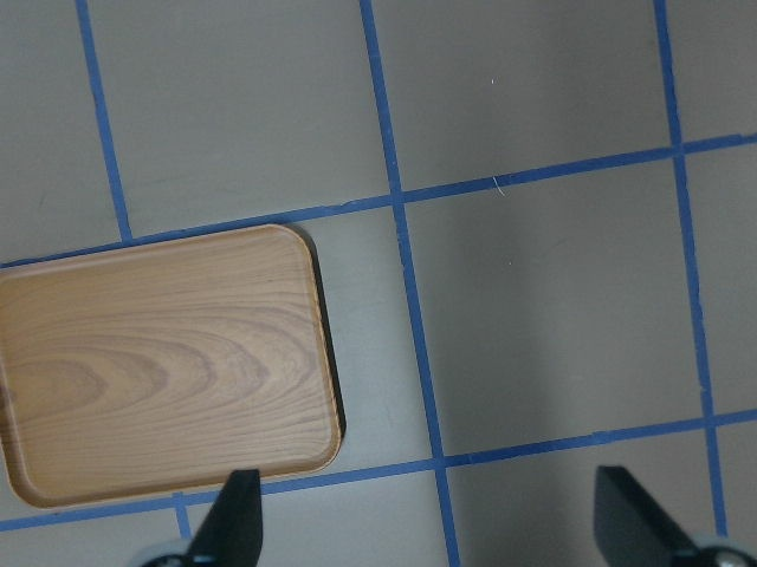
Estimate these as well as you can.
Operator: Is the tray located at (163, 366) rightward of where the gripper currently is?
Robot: No
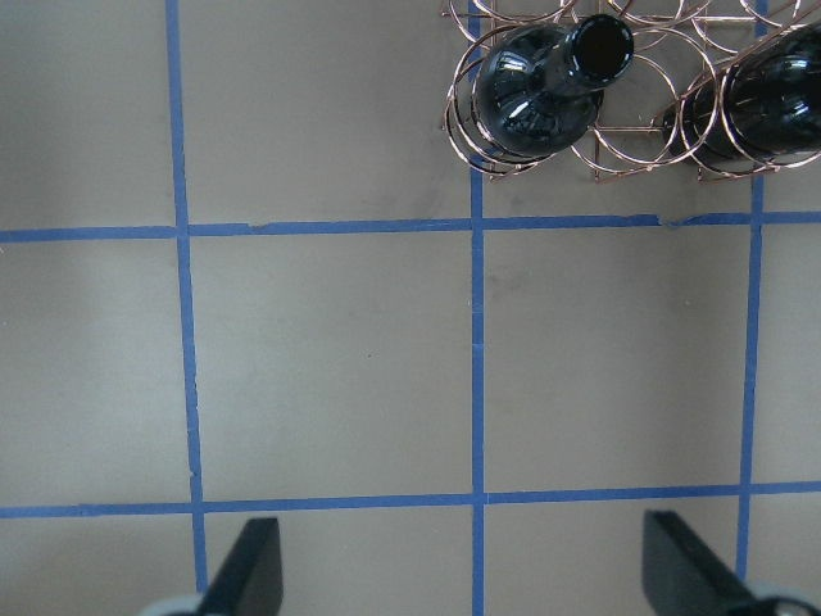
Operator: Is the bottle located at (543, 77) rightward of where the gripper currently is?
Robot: Yes
